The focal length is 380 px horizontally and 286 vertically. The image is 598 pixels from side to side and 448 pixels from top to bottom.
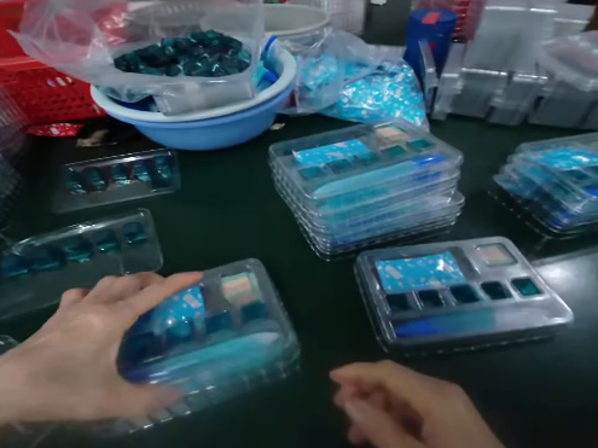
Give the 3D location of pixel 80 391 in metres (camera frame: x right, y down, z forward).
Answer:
(-0.121, 0.119, 0.248)

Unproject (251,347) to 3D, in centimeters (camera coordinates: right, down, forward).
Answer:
(-3.3, 11.2, 30.5)

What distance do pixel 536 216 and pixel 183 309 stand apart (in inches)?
14.21

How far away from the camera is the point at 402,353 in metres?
0.34

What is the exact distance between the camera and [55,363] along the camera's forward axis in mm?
248

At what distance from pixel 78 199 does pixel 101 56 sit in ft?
0.86

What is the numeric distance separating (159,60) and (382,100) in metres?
0.32

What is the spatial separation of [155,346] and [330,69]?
1.674 ft

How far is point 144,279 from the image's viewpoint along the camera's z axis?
321 mm

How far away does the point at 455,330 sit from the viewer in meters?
0.33

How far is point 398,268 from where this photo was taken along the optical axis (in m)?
0.38

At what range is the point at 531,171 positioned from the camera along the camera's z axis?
0.39 meters

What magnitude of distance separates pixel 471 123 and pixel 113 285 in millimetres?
576

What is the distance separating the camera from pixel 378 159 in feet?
1.11

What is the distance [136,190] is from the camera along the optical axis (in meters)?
0.53

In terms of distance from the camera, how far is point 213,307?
346 millimetres

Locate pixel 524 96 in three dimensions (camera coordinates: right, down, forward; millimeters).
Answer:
(307, -230, 477)
